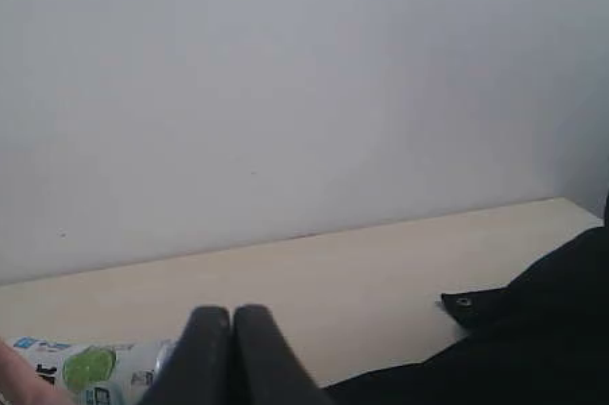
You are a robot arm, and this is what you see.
jaw alignment to the bottle located at (104, 377) - Left by 7.4 cm, then down by 18.8 cm
viewer distance to the bottle located at (104, 377) - 40.8 cm
